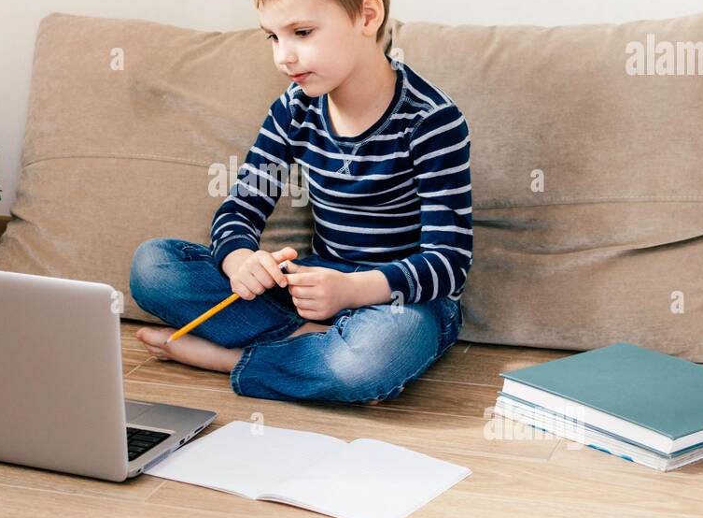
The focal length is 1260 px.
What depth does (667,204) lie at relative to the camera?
1.92m

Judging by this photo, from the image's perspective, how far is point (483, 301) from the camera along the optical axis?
1.98 metres

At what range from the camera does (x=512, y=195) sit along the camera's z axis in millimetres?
1975

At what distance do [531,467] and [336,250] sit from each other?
1.62 ft

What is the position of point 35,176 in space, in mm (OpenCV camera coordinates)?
(-546, -143, 2154)

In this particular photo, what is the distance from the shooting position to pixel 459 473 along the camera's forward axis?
153cm

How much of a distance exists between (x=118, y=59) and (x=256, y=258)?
0.61m

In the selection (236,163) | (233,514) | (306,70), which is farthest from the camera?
(236,163)

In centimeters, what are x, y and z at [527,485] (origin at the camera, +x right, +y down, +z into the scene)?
(20, 27, 151)

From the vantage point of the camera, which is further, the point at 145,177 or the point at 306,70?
the point at 145,177

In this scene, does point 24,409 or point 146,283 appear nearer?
point 24,409

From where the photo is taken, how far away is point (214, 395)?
178 cm

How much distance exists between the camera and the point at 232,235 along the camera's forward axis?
1857 millimetres

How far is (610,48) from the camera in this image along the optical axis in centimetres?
194

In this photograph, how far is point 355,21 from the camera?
1.72 metres

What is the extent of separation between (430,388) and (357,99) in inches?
16.7

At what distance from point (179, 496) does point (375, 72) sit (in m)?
0.67

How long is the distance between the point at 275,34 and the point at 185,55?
17.3 inches

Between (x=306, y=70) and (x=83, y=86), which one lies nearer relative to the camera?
(x=306, y=70)

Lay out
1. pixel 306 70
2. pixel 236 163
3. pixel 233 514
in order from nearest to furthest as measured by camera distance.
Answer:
1. pixel 233 514
2. pixel 306 70
3. pixel 236 163

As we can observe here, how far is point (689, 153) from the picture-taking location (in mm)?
1913

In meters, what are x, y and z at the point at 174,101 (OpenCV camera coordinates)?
(-0.30, -0.26, 2.09)

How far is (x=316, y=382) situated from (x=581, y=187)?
1.75ft
